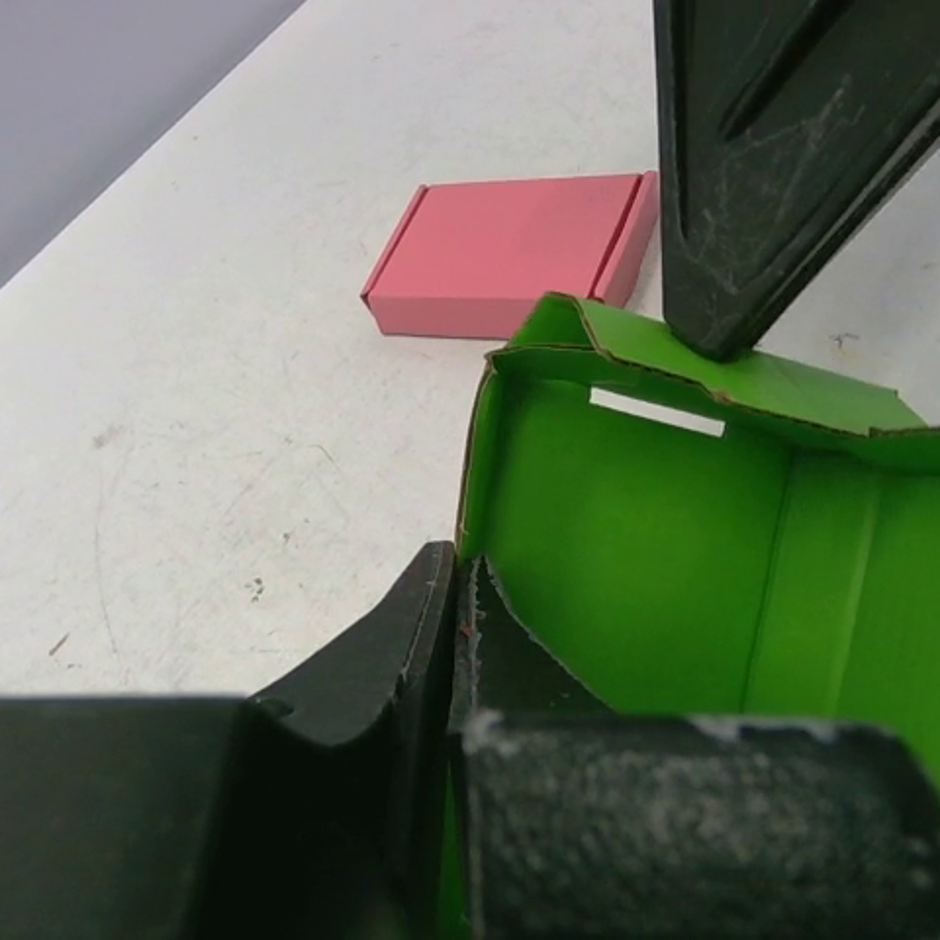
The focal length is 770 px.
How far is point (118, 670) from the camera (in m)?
0.34
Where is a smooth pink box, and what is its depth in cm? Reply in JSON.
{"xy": [472, 255], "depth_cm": 36.6}
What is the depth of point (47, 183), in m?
0.63
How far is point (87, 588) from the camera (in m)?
0.38
